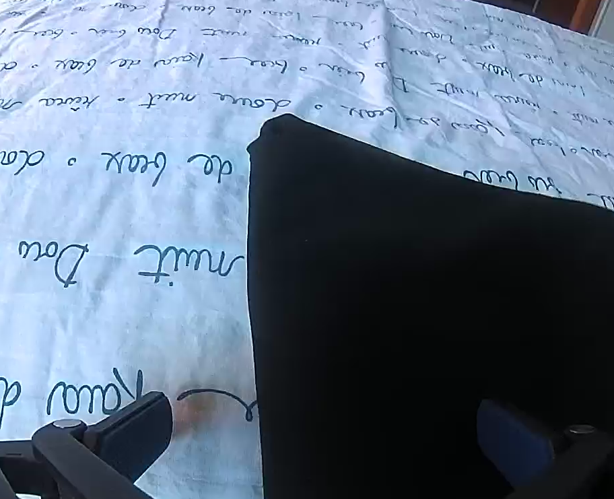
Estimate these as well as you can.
measured depth of the white sheet near (67,132) - 26 cm
est. distance the spot at (577,67) to the white sheet near (67,132) - 52 cm
the spot at (138,27) distance from lens - 38 cm
range to the spot at (277,451) - 14 cm
the spot at (315,335) camera range - 16 cm
distance from camera to the spot at (577,67) - 49 cm
the spot at (205,27) camera depth - 39 cm
